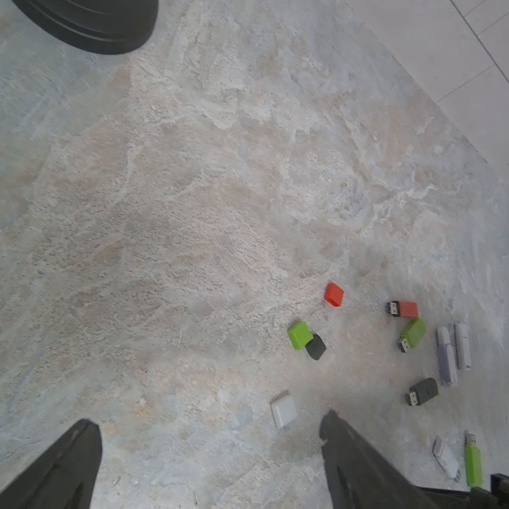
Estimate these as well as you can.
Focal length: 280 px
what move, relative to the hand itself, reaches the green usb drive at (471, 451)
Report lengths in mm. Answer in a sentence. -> For the jaws to reach the green usb drive at (471, 451), they need to travel 307 mm right, 246 mm down and 145 mm forward.
